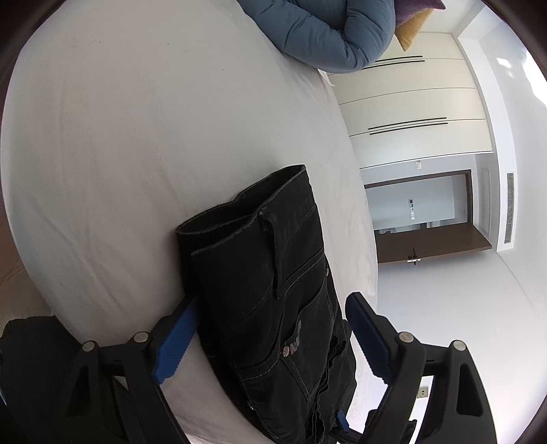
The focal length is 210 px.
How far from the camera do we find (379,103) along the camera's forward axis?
1971mm

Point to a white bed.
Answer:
(136, 136)

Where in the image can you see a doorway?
(420, 211)

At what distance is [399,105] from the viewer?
73.99 inches

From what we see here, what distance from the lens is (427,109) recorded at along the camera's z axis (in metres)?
1.74
